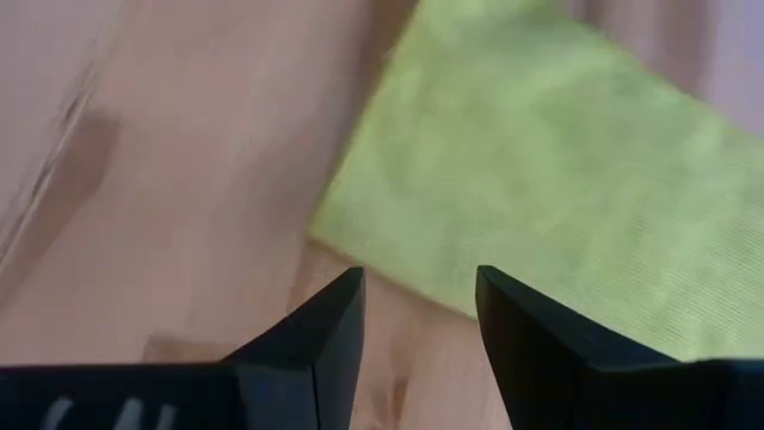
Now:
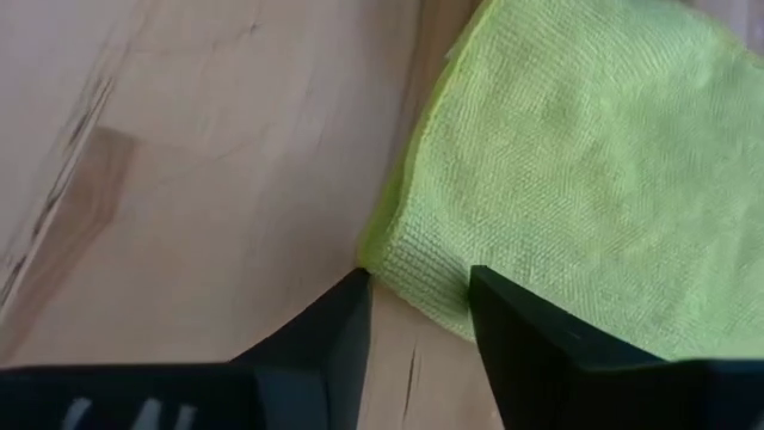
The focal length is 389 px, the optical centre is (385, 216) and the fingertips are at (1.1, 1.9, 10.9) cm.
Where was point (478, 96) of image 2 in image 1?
[412, 90]
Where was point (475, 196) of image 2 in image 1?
[409, 172]
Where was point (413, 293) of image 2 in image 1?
[354, 249]
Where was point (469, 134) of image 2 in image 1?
[405, 120]
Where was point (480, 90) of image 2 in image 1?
[414, 85]
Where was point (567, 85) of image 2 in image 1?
[483, 87]
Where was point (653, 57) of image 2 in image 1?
[555, 66]
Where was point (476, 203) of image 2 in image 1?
[410, 180]
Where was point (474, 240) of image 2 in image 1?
[408, 210]
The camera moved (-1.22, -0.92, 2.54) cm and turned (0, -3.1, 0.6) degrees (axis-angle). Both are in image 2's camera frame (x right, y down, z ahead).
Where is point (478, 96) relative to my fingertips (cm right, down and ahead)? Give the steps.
In image 1: (412, 90)
Lens distortion: small
Without the rotation = (412, 90) rotated by (0, 3.1, -0.6) degrees = (432, 89)
Disparity in x = 432 − 478 = -46 px
Pixels from centre = 432 − 385 = 47 px
Depth = (focal length × move right − pixels from centre × move ahead) ÷ disparity = (389 × (-1.22) − 47 × 2.54) ÷ (-46) = (-474.58 − 119.38) ÷ (-46) = -593.96 ÷ (-46) = 12.9 cm
Right of the camera = (x − centre x) × depth ÷ focal length = (478 − 385) × 12.9 ÷ 389 = 3.1 cm
Down from the camera = (y − centre y) × depth ÷ focal length = (96 − 216) × 12.9 ÷ 389 = -4.0 cm
From the fingertips = (right, down, depth) − fingertips = (3.1, -4.0, 12.9) − (1.1, 1.9, 10.9) = (2.0, -5.9, 2.0) cm
Between the fingers? no
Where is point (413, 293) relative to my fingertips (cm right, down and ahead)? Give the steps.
In image 1: (354, 249)
Lens distortion: small
Without the rotation = (354, 249) rotated by (0, 3.1, -0.6) degrees = (375, 249)
Disparity in y = 249 − 293 = -44 px
Pixels from centre = 249 − 216 = 33 px
Depth = (focal length × move down − pixels from centre × move ahead) ÷ disparity = (389 × (-0.92) − 33 × 2.54) ÷ (-44) = (-357.88 − 83.82) ÷ (-44) = -441.7 ÷ (-44) = 10.0 cm
Right of the camera = (x − centre x) × depth ÷ focal length = (413 − 385) × 10.0 ÷ 389 = 0.7 cm
Down from the camera = (y − centre y) × depth ÷ focal length = (293 − 216) × 10.0 ÷ 389 = 2.0 cm
From the fingertips = (right, down, depth) − fingertips = (0.7, 2.0, 10.0) − (1.1, 1.9, 10.9) = (-0.4, 0.1, -0.9) cm
Between the fingers? yes
